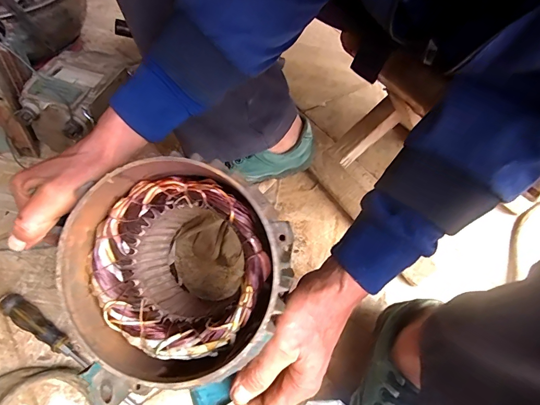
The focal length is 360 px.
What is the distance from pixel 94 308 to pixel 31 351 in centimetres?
21.2

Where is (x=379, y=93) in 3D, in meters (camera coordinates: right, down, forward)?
(0.244, -0.245, 0.837)

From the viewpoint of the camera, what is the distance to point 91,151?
0.293 metres

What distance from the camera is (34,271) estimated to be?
0.470 metres

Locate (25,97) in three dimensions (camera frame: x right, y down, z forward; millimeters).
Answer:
(-334, -143, 472)

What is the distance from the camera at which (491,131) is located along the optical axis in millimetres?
254

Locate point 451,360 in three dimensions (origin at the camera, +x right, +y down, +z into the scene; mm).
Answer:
(140, 123, 284)

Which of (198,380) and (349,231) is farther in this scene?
(349,231)

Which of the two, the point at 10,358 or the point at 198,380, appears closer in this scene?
the point at 198,380

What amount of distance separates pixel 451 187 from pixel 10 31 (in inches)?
24.54

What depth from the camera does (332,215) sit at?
601 mm

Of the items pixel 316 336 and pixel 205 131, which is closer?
pixel 316 336

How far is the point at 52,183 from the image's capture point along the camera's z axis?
0.268 meters

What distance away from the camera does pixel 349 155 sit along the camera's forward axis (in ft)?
2.009

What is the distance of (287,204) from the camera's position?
0.601m

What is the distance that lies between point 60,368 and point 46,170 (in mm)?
258

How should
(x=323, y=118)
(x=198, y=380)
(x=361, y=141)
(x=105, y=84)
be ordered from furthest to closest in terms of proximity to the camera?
1. (x=323, y=118)
2. (x=361, y=141)
3. (x=105, y=84)
4. (x=198, y=380)

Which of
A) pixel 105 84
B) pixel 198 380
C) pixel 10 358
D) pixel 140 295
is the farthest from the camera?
pixel 105 84

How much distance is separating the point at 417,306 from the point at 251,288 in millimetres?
226

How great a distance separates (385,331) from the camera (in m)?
0.407

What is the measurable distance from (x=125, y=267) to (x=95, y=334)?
0.217ft

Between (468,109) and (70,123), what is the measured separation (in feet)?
1.529

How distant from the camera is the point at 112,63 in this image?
1.788ft
